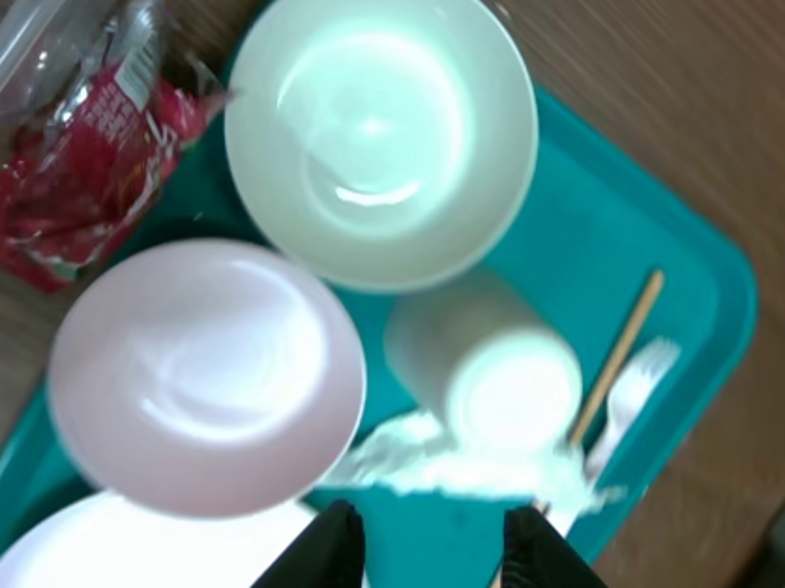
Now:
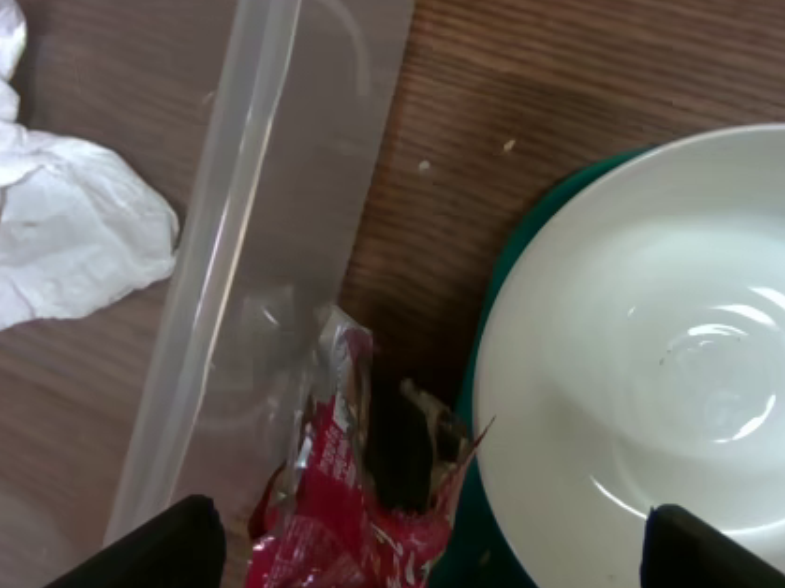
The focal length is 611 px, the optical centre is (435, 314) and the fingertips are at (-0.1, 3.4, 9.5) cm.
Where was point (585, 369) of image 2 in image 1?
[299, 101]
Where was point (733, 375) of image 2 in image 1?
[386, 133]
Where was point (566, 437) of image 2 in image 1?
[277, 140]
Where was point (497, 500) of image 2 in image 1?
[233, 144]
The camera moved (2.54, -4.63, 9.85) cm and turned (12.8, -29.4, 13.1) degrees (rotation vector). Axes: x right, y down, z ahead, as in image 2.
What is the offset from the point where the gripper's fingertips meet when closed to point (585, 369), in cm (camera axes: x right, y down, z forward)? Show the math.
Match in image 1: (299, 101)
Lens distortion: small
Without the rotation = (299, 101) rotated by (-12.8, 29.4, -13.1) degrees = (589, 245)
Shift in y = 245 - 369 = -124 px
Pixels from centre = 245 - 314 = -69 px
Depth = (focal length × move down - pixels from centre × move ahead) / shift = (611 × (-4.63) - (-69) × 9.85) / (-124) = (-2828.93 - (-679.65)) / (-124) = -2149.28 / (-124) = 17.3 cm
Right of the camera = (x - centre x) × depth / focal length = (585 - 435) × 17.3 / 611 = 4.2 cm
Down from the camera = (y - centre y) × depth / focal length = (369 - 314) × 17.3 / 611 = 1.6 cm
From the fingertips = (right, down, depth) - fingertips = (4.2, 1.6, 17.3) - (-0.1, 3.4, 9.5) = (4.3, -1.8, 7.8) cm
Between the fingers? no
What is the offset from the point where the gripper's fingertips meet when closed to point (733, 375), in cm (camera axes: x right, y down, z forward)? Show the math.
Match in image 1: (386, 133)
Lens distortion: small
Without the rotation = (386, 133) rotated by (-12.8, 29.4, -13.1) degrees = (684, 246)
Shift in y = 246 - 375 = -129 px
Pixels from centre = 246 - 314 = -68 px
Depth = (focal length × move down - pixels from centre × move ahead) / shift = (611 × (-4.63) - (-68) × 9.85) / (-129) = (-2828.93 - (-669.8)) / (-129) = -2159.13 / (-129) = 16.7 cm
Right of the camera = (x - centre x) × depth / focal length = (733 - 435) × 16.7 / 611 = 8.1 cm
Down from the camera = (y - centre y) × depth / focal length = (375 - 314) × 16.7 / 611 = 1.7 cm
From the fingertips = (right, down, depth) - fingertips = (8.1, 1.7, 16.7) - (-0.1, 3.4, 9.5) = (8.2, -1.7, 7.2) cm
Between the fingers? no
